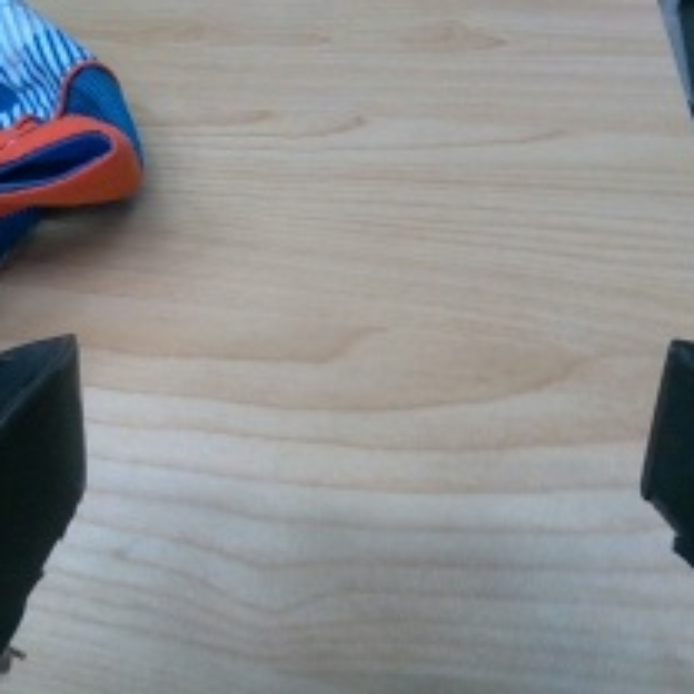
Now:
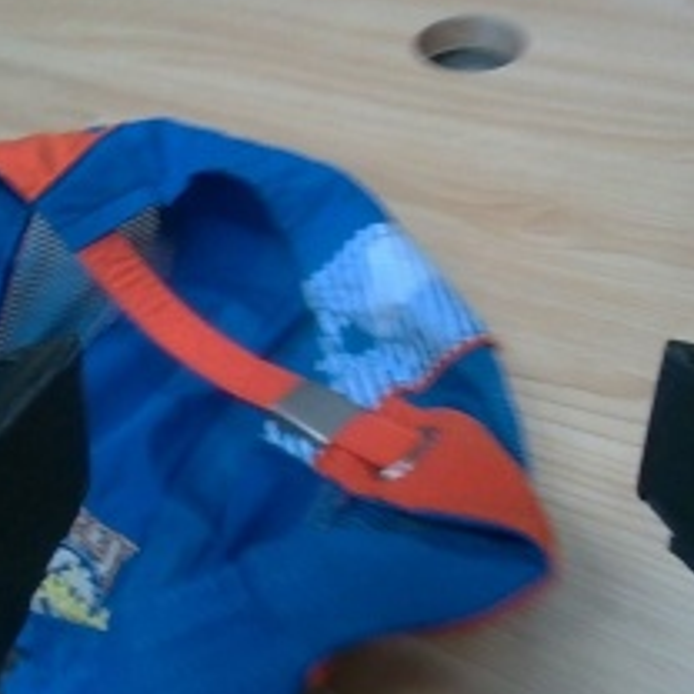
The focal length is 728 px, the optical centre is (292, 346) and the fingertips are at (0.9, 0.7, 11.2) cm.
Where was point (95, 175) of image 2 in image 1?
out of view
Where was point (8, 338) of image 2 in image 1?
out of view
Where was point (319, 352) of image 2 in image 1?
out of view
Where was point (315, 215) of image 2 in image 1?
out of view
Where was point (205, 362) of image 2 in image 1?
out of view
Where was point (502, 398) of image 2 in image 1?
[119, 107]
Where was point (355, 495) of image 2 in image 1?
out of view
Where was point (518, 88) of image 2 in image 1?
out of view
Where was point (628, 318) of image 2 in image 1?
[247, 79]
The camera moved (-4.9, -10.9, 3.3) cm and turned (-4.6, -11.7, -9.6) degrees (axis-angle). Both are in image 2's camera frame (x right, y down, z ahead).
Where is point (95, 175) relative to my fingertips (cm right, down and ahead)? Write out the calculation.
Match in image 1: out of view, so can't triangulate
Depth ~ 21.4 cm
Right of the camera = (x - centre x) * depth / focal length = (95 - 292) * 21.4 / 728 = -5.8 cm
Down from the camera = (y - centre y) * depth / focal length = (175 - 346) * 21.4 / 728 = -5.0 cm
From the fingertips = (right, down, depth) - fingertips = (-5.8, -5.0, 21.4) - (0.9, 0.7, 11.2) = (-6.7, -5.7, 10.2) cm
Between the fingers? no
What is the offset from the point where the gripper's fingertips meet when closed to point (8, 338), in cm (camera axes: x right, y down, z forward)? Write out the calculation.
Match in image 1: out of view, so can't triangulate
Depth ~ 22.7 cm
Right of the camera = (x - centre x) * depth / focal length = (8 - 292) * 22.7 / 728 = -8.9 cm
Down from the camera = (y - centre y) * depth / focal length = (338 - 346) * 22.7 / 728 = -0.2 cm
From the fingertips = (right, down, depth) - fingertips = (-8.9, -0.2, 22.7) - (0.9, 0.7, 11.2) = (-9.8, -0.9, 11.5) cm
Between the fingers? no
